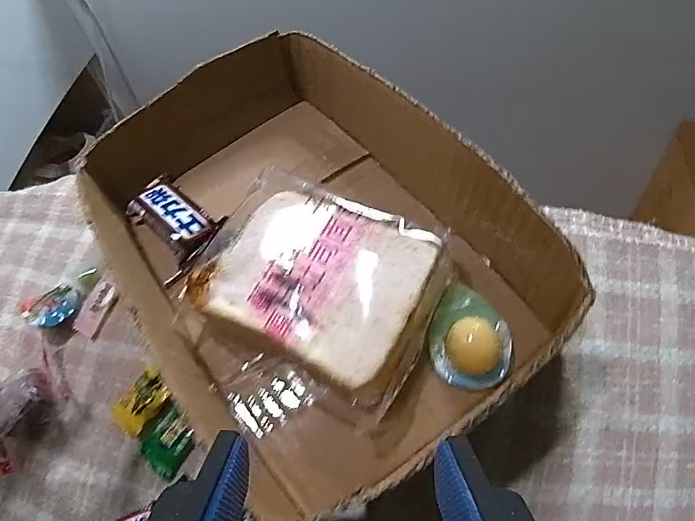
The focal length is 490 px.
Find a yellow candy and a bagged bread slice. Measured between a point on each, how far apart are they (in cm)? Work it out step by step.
Yellow candy: at (473, 345), depth ≈ 22.1 cm
Bagged bread slice: at (327, 281), depth ≈ 22.5 cm
Offset in the image plane ≈ 7.4 cm
Depth offset = 22.5 − 22.1 = 0.4 cm
Total distance = √(offset in the image plane² + depth offset²) = √(7.4² + 0.4²) = 7.4 cm
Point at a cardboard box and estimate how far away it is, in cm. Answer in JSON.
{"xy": [284, 98], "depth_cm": 32.6}
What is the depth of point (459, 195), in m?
0.25
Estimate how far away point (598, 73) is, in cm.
57.3
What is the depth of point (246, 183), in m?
0.31
